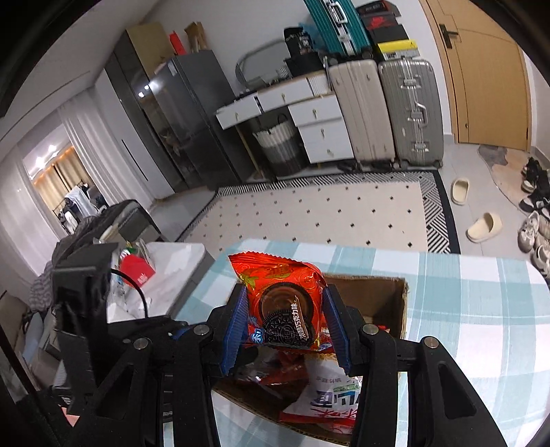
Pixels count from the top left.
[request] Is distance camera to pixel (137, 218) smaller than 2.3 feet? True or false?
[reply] false
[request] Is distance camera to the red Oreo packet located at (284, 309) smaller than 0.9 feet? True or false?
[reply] true
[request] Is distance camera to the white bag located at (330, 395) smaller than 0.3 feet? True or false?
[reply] false
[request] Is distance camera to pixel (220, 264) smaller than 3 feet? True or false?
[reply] true
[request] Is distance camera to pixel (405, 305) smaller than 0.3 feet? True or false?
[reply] false
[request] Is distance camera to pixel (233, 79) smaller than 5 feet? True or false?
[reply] false
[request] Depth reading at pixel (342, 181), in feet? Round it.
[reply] 5
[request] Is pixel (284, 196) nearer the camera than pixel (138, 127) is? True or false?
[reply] true
